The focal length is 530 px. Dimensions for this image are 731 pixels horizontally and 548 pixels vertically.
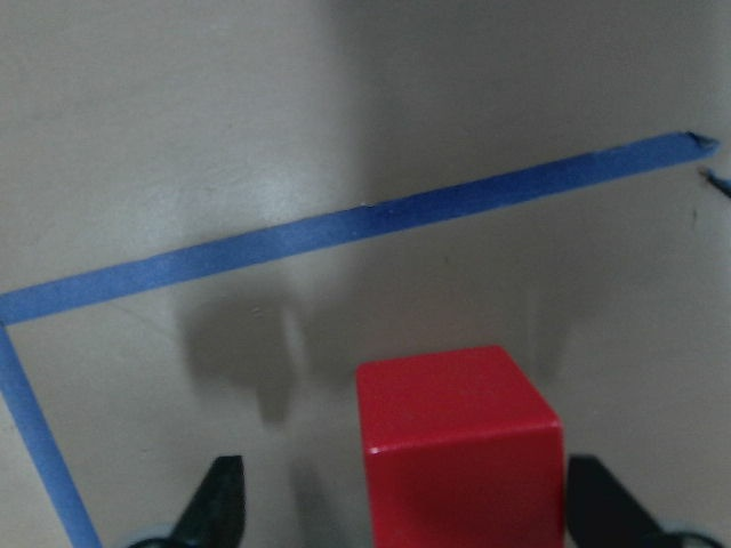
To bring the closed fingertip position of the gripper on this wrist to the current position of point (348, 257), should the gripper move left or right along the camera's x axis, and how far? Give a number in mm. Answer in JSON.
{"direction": "left", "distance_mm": 19}

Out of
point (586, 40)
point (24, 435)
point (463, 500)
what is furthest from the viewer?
point (24, 435)

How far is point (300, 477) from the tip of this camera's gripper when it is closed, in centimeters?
4.6

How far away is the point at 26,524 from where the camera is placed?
0.599 feet

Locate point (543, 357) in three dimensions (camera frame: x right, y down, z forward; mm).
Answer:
(59, 28, 179)

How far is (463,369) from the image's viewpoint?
162 mm

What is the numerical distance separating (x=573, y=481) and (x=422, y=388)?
4.6 centimetres

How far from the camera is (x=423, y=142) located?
0.157 m

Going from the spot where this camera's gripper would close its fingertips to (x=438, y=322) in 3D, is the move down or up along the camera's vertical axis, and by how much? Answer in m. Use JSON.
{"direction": "up", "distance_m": 0.042}

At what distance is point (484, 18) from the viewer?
15.0 cm

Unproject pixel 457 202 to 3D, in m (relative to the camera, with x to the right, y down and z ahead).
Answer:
(0.027, -0.023, 0.163)

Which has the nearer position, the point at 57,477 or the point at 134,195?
the point at 134,195

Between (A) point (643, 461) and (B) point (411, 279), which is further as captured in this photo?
(A) point (643, 461)

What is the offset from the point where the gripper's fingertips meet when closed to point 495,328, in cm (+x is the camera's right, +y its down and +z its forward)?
(2.9, -4.0, 1.5)

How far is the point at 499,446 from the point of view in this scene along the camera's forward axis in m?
0.130

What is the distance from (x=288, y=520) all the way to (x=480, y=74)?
16.2 centimetres

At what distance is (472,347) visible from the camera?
17.6 centimetres

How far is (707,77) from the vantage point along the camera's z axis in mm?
158

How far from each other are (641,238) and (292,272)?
0.112m

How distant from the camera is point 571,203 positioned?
16.5 centimetres

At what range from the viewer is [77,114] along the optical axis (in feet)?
0.489

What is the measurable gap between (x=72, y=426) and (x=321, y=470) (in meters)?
0.084

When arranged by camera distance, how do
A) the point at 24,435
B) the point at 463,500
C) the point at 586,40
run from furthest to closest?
the point at 24,435 > the point at 586,40 > the point at 463,500

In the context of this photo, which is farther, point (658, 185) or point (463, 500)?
point (658, 185)

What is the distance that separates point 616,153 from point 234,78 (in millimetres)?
116

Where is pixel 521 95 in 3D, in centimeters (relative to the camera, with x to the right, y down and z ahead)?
(4.5, -5.3, 15.6)

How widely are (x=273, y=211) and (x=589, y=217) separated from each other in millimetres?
99
